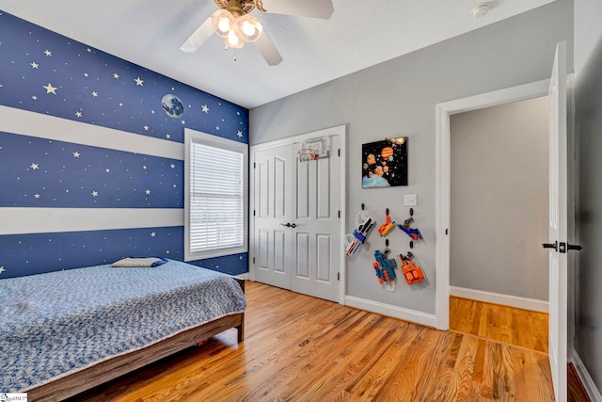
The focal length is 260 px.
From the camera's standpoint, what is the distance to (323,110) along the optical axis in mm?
3271

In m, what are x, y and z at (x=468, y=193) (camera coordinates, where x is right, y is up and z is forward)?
(2.11, 0.09, 3.29)

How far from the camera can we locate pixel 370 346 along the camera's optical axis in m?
2.13

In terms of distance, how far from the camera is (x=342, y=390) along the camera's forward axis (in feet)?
5.35

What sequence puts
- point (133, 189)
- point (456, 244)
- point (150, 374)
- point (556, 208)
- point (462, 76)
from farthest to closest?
point (456, 244)
point (133, 189)
point (462, 76)
point (150, 374)
point (556, 208)

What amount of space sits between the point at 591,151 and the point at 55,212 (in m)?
4.08

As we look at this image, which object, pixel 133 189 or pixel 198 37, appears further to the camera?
pixel 133 189

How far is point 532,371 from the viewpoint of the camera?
1.79 metres

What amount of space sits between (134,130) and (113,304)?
2003mm

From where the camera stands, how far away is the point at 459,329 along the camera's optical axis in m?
2.41

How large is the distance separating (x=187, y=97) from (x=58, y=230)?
78.6 inches

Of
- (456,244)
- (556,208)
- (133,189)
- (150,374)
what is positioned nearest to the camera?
(556,208)

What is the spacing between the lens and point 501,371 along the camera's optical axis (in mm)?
1794

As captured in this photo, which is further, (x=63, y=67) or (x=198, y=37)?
(x=63, y=67)

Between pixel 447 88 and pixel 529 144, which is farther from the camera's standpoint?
pixel 529 144

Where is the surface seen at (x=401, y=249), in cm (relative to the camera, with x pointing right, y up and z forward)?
(102, -49, 265)

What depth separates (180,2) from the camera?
6.48 feet

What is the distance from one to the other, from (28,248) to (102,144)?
109 cm

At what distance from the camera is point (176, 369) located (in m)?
1.85

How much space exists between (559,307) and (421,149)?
62.1 inches

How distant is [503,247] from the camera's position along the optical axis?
305 cm

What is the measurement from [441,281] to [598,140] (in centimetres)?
148

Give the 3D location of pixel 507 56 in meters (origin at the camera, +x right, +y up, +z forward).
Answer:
(1.70, 1.19, 2.16)
